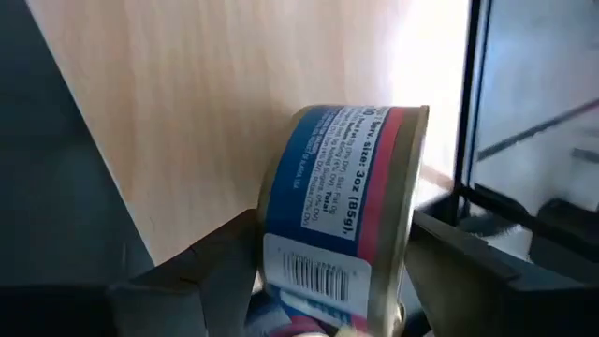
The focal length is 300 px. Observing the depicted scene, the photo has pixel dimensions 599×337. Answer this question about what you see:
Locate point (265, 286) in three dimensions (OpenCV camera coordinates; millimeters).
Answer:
(-13, 38, 99)

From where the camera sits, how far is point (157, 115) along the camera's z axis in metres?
0.115

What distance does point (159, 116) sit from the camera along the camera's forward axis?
11.6cm

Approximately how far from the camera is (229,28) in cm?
11.8

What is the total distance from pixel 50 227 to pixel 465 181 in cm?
30.7

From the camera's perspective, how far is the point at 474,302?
0.066 meters

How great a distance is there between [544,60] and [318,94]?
0.888 ft

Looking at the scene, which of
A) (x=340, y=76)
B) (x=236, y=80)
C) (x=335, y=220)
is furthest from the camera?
(x=340, y=76)

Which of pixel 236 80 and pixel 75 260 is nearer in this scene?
pixel 236 80

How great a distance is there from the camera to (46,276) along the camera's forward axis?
0.509ft

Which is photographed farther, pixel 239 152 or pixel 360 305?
pixel 239 152

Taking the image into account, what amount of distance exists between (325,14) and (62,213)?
6.25 inches

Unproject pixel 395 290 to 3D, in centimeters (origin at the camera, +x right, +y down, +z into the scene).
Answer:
(2.3, 3.2, 7.9)

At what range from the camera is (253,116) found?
13.4 cm

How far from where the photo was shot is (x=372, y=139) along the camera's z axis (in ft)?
0.285

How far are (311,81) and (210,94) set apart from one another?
1.87 inches

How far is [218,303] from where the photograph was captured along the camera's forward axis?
66mm

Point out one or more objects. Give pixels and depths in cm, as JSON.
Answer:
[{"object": "can", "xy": [342, 225], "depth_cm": 8.1}]
